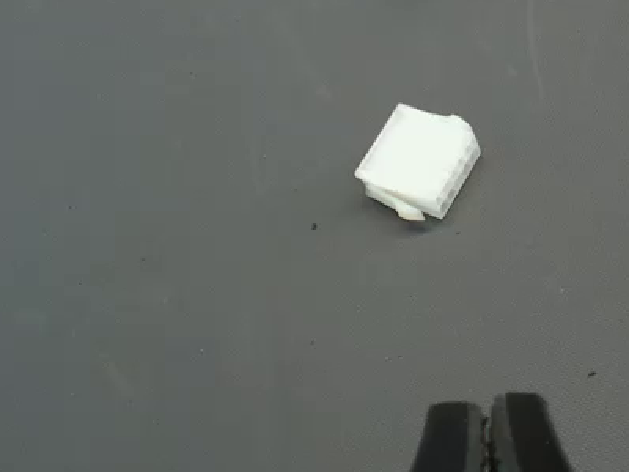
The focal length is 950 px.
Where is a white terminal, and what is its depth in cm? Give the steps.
Location: (415, 167)
Edges: (392, 206), (447, 116)
Span in the image = √((447 − 392)² + (206 − 116)²) = 105 px
Real span ≈ 2.9 cm
Depth = focal length × real span ÷ span in the image = 950 × 2.9 ÷ 105 = 26.2 cm
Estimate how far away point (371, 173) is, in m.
0.25
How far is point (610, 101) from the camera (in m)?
0.26
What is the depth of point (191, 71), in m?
0.30
